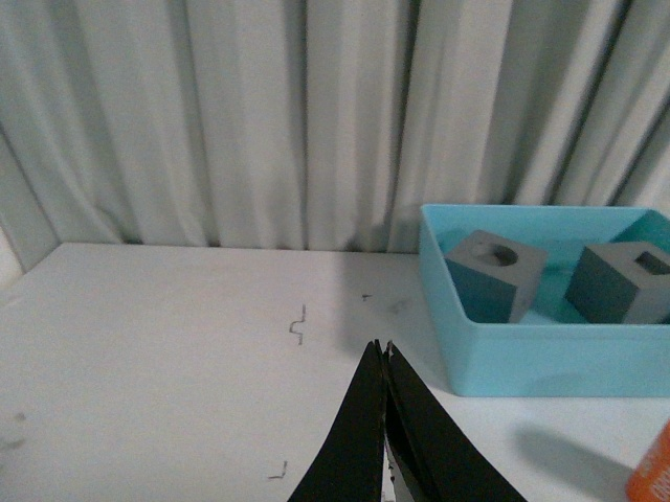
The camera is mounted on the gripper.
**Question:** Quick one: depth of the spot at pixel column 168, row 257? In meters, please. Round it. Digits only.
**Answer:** 0.62

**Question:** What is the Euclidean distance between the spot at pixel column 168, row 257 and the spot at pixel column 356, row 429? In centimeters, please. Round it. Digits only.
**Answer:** 60

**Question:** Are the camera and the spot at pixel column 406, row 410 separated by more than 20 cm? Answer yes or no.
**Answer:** no

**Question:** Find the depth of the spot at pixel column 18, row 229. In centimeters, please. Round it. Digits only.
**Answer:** 57

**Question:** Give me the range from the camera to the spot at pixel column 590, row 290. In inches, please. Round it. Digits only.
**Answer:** 20

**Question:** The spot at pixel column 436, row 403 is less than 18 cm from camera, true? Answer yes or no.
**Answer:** yes

